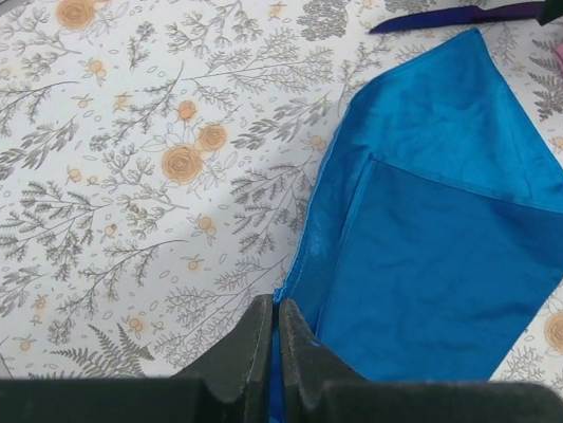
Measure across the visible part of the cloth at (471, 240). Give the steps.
Physical size ≈ 25.9 cm
Opposite edges: (335, 140), (547, 296)
Size in pixels = √((547 − 335)² + (296 − 140)²) = 263 px
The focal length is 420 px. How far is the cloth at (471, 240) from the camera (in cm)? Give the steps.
Distance from the camera = focal length × physical size ÷ size in pixels = 420 × 25.9 ÷ 263 = 41.4 cm
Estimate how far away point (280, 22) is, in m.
0.43
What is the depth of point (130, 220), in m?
0.41
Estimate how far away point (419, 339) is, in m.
0.39
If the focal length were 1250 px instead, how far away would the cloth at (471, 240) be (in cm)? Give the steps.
Distance from the camera = focal length × physical size ÷ size in pixels = 1250 × 25.9 ÷ 263 = 123.1 cm
